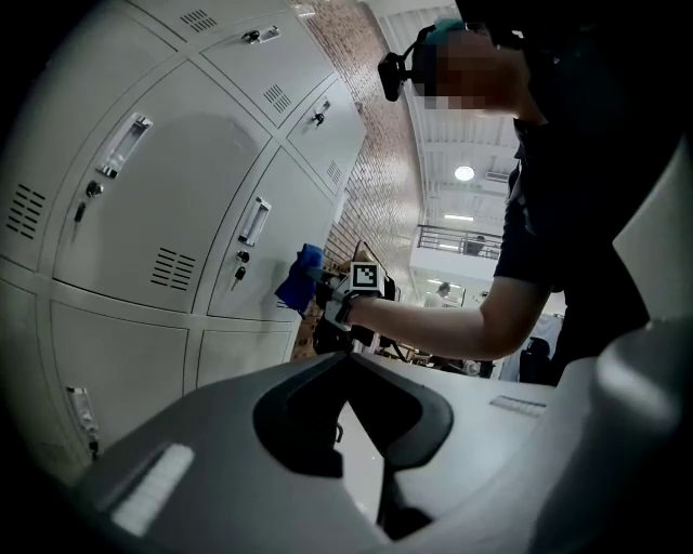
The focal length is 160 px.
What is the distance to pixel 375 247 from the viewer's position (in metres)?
2.228

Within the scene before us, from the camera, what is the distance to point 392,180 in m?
2.445

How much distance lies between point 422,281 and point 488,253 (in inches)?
103.20

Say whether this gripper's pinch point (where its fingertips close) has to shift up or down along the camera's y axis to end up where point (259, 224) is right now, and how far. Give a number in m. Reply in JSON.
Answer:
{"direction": "up", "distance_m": 0.166}

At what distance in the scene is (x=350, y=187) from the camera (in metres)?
1.427

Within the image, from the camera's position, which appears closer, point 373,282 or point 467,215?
point 373,282

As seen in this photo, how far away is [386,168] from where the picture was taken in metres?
2.132

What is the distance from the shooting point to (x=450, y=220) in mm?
5528

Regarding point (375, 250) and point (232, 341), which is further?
point (375, 250)

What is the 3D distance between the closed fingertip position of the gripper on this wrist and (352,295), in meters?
0.238

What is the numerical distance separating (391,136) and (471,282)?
4.928 meters

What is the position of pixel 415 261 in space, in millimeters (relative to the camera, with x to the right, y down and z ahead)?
(2348, -435, 5336)

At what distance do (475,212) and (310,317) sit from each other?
22.389 feet

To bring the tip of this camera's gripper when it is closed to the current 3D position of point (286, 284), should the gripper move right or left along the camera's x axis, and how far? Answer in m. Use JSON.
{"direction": "left", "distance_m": 0.155}

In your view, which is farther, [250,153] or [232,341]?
[232,341]

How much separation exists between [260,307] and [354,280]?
0.245m

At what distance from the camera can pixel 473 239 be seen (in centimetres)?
493.0

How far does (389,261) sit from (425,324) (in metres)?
2.763

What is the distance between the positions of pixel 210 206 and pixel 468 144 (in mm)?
5800

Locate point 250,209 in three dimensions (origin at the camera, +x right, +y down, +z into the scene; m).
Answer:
(-0.207, -0.140, 0.310)

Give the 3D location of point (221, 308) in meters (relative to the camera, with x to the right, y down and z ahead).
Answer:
(-0.263, 0.074, 0.290)

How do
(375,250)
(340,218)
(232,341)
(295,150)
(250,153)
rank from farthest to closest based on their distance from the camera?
(375,250), (340,218), (295,150), (232,341), (250,153)

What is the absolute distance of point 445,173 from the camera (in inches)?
168.31

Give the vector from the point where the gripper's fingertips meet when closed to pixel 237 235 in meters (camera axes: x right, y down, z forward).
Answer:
(-0.234, -0.134, 0.188)

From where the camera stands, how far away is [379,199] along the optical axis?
209.0cm

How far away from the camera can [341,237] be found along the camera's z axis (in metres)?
1.470

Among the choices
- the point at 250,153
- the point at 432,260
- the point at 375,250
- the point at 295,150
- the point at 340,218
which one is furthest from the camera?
the point at 432,260
